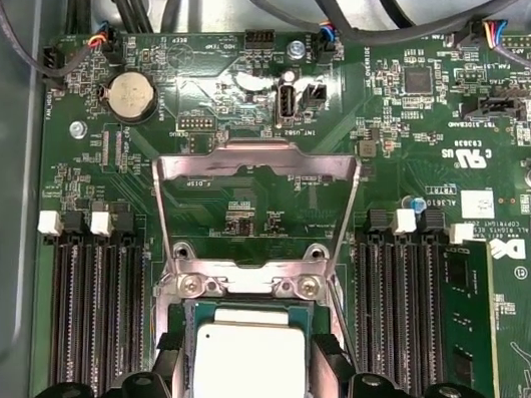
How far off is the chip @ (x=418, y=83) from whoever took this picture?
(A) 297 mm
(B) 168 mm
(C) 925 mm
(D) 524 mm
B
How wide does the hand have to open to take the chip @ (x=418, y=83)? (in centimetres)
1.1 cm
